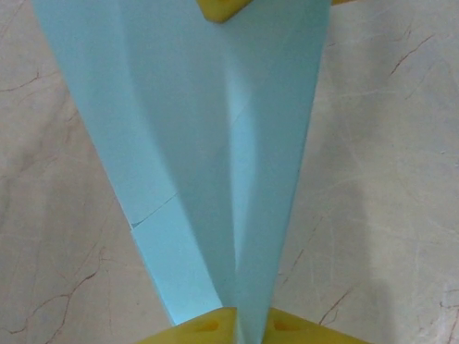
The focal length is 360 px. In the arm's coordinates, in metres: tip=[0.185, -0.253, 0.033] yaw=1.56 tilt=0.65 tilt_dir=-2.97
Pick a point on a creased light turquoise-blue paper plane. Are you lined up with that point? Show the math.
Creased light turquoise-blue paper plane: pixel (195, 105)
Where the gripper would land, going straight down: (253, 315)
Gap right in the image ~ -0.016 m
Gap up in the image ~ 0.065 m
Image right, in the arm's axes = (cos(yaw), sin(yaw)) = (cos(1.56), sin(1.56)) = (0.011, 1.000)
Image up, in the arm's axes = (-sin(yaw), cos(yaw)) = (-1.000, 0.011)
Move = gap right * image right + gap up * image up = -0.016 * (0.011, 1.000) + 0.065 * (-1.000, 0.011) = (-0.065, -0.015) m
Goal = tip + move = (0.185, -0.253) + (-0.065, -0.015) = (0.120, -0.268) m
Length of the move = sqrt((-0.065)**2 + (-0.015)**2) = 0.067 m
Lined up (within 0.02 m)? 0.067 >= 0.02, so no
